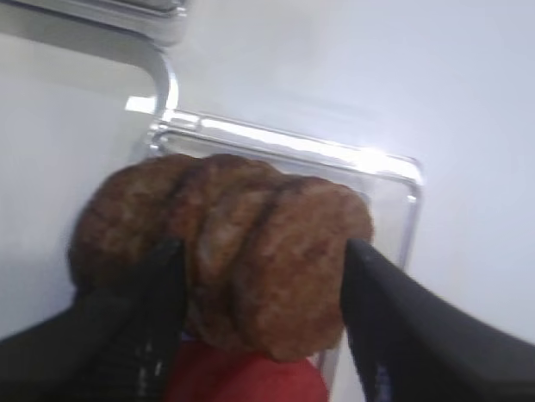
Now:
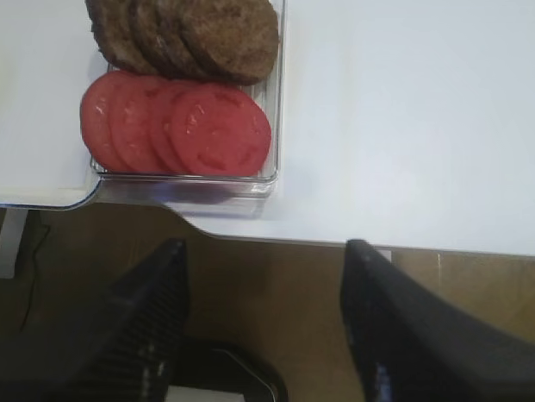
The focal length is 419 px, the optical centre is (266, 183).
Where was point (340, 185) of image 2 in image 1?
out of view
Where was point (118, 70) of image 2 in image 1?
hidden
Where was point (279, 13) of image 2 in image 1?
[380, 234]
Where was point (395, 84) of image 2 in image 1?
hidden
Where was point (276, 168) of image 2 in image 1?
out of view
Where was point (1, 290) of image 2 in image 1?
out of view
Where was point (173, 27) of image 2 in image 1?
[220, 300]
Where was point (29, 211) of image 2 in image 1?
out of view
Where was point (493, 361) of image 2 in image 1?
on the gripper
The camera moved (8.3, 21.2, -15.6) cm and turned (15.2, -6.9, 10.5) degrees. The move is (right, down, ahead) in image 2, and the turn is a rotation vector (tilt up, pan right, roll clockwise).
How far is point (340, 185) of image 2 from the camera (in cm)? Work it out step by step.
Match in image 1: out of view, so can't triangulate
Depth ≈ 33.5 cm
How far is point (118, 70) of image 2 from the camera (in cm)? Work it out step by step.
Match in image 1: hidden, so can't triangulate
Depth ≈ 31.5 cm
